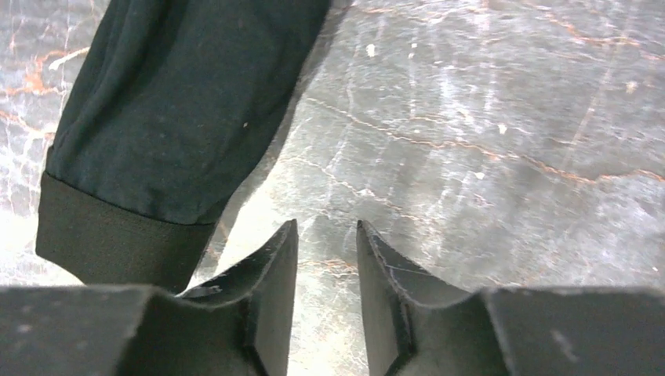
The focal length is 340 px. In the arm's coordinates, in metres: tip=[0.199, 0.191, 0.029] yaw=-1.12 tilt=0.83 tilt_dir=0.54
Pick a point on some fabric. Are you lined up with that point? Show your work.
Fabric: at (174, 113)
Spot straight below the gripper: (332, 219)
Offset right in the image ≈ -0.063 m
Offset up in the image ≈ 0.049 m
Image right, in the arm's axes = (cos(yaw), sin(yaw)) = (cos(-1.12), sin(-1.12)) = (0.436, -0.900)
Image up, in the arm's axes = (-sin(yaw), cos(yaw)) = (0.900, 0.436)
Move = offset right · image right + offset up · image up = -0.063 · (0.436, -0.900) + 0.049 · (0.900, 0.436) = (0.017, 0.078) m
Target = tip + move = (0.199, 0.191) + (0.017, 0.078) = (0.216, 0.269) m
Distance to move = √(0.017² + 0.078²) = 0.080 m
Lined up (within 0.02 m)? 0.080 ≥ 0.02, so no
